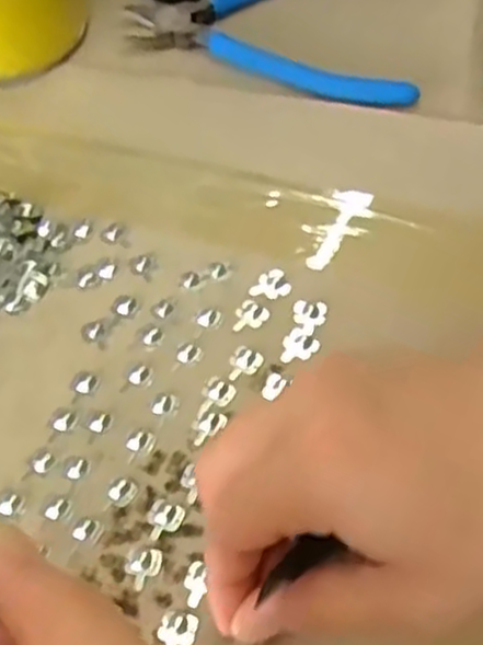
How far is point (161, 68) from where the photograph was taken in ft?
1.442

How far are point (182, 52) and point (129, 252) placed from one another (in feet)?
0.405

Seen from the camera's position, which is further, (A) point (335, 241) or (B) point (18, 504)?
(A) point (335, 241)

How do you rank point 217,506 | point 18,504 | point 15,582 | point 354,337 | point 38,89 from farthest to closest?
point 38,89, point 354,337, point 18,504, point 217,506, point 15,582

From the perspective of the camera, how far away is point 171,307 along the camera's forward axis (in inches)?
13.90

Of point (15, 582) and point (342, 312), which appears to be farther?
point (342, 312)

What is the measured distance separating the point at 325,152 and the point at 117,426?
165 millimetres

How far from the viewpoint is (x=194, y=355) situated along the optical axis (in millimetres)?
339

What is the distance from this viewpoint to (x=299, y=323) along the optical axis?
34.7cm

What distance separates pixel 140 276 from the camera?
36.5cm

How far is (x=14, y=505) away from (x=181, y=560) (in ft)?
0.218

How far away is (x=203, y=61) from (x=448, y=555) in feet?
0.990

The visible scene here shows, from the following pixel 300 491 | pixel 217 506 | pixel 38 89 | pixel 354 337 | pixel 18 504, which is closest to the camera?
pixel 300 491

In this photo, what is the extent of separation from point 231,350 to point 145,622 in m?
0.115

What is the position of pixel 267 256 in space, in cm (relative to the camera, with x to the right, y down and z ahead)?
(1.2, -2.6, 36.5)

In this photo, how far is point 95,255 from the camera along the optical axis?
373 mm

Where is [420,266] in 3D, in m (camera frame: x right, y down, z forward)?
(0.077, -0.023, 0.361)

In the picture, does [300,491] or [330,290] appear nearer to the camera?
[300,491]

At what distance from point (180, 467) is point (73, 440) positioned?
4.3 cm

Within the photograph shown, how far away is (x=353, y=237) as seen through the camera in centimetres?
36.7

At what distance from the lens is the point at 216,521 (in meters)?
0.247

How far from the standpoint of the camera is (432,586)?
217 millimetres

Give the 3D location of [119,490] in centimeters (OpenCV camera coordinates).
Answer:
(-4.5, 6.3, 30.7)
